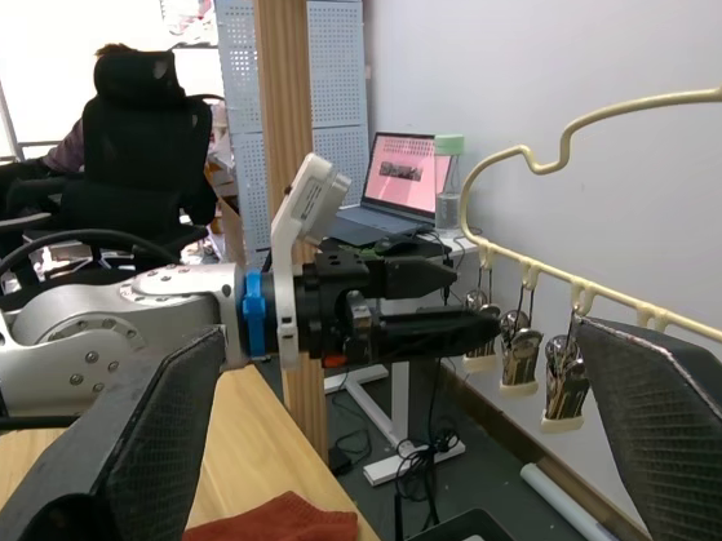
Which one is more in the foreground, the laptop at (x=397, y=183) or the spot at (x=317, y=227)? The spot at (x=317, y=227)
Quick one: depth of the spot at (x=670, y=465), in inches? 3in
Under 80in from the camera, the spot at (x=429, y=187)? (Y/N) Y
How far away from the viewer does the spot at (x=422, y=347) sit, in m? 0.27m
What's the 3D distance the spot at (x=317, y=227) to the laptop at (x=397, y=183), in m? 1.22m
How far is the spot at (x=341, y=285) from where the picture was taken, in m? 0.27m
